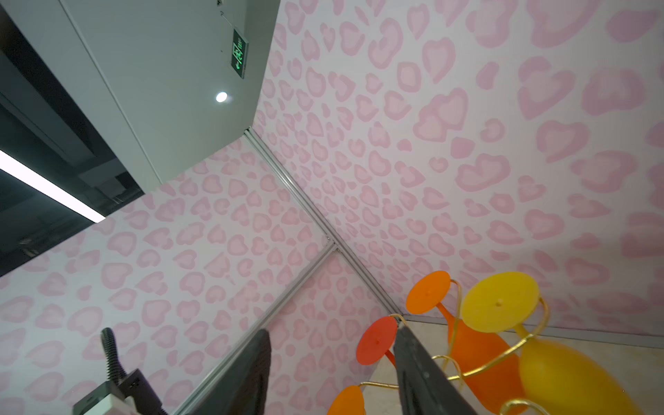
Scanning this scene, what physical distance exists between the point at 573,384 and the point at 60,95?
3041 mm

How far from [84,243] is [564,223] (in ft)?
3.773

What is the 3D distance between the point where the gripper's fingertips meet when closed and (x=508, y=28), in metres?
0.451

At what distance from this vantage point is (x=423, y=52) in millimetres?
417

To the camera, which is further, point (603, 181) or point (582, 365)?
point (603, 181)

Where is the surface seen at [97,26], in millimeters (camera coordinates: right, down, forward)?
(-1289, -947, 1287)

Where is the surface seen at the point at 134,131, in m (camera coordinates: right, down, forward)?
(-1.671, -0.619, 1.983)

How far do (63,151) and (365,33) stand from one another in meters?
3.113

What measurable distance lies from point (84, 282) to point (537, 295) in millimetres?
977

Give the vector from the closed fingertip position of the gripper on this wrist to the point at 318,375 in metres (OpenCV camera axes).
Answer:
(-0.040, 0.493, 0.716)

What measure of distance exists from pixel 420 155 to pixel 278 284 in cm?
62.4

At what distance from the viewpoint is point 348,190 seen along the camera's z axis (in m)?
0.766

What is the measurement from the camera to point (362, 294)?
0.960 m

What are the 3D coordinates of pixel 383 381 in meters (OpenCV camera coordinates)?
(0.171, 0.516, 0.741)

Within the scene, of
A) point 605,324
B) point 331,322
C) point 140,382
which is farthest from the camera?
point 331,322

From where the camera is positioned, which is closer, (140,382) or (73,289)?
(140,382)

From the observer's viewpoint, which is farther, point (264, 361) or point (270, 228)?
point (270, 228)

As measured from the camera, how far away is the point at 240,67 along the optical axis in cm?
195.7

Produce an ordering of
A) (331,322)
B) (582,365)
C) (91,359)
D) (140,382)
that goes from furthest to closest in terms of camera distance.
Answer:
(331,322), (91,359), (140,382), (582,365)

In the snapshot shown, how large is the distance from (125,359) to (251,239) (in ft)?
1.461

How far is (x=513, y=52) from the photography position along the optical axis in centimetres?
33.9

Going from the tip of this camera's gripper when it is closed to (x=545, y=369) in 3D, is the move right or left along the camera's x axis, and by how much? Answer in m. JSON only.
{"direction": "right", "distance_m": 0.209}

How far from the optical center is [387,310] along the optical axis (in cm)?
97.9

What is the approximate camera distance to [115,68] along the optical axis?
1.509 metres

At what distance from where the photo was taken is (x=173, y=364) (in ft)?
2.191

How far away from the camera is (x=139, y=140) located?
6.880 ft

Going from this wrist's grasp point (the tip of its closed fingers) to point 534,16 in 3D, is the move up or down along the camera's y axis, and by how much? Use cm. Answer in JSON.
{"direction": "up", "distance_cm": 28.9}
